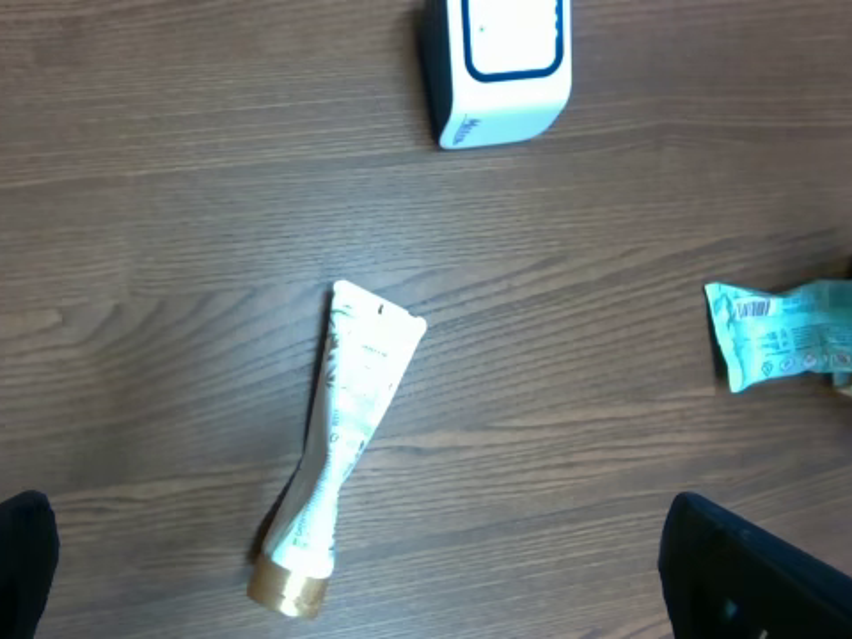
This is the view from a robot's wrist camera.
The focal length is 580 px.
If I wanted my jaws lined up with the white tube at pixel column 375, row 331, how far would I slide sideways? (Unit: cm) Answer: Right 1.8 cm.
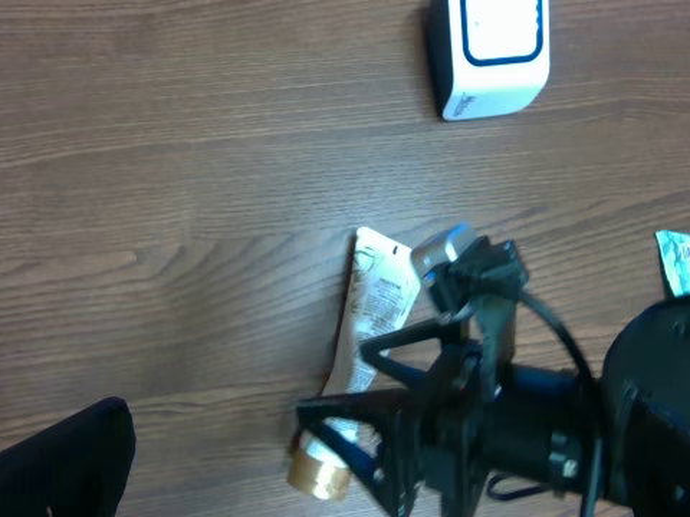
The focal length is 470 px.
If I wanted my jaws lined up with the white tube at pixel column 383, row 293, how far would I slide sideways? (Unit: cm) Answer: Right 1.1 cm.
